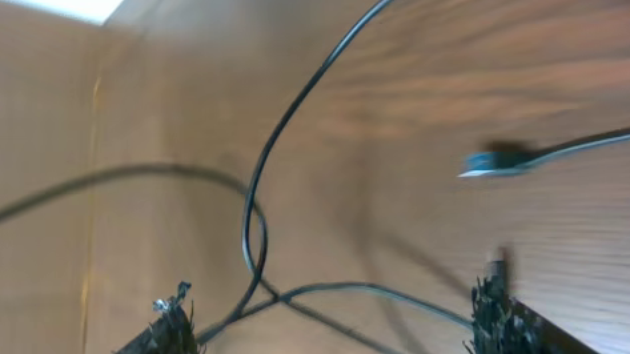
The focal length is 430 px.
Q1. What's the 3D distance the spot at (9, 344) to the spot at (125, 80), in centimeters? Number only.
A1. 56.8

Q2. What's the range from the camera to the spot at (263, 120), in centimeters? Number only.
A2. 43.2

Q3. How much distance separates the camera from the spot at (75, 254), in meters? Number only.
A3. 0.925

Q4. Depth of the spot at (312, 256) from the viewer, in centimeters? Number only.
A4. 36.3

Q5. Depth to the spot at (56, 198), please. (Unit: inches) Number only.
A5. 35.7

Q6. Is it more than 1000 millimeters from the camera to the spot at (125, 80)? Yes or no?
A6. No

